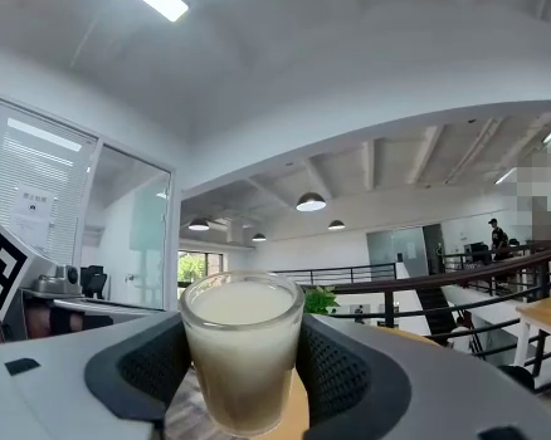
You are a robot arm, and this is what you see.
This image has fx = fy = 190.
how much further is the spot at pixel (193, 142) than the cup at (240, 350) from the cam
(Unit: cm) The gap is 242 centimetres.
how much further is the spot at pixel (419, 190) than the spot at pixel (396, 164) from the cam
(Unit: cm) The gap is 96 centimetres.
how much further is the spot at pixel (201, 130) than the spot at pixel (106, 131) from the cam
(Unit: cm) The gap is 105 centimetres.
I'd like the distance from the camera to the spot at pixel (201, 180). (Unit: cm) Depth: 217 centimetres.
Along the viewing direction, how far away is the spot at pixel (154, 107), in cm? 199 centimetres or so.
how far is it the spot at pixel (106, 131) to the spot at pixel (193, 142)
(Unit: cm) I get 122 centimetres.
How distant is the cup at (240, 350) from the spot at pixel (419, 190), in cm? They're about 787 centimetres apart.
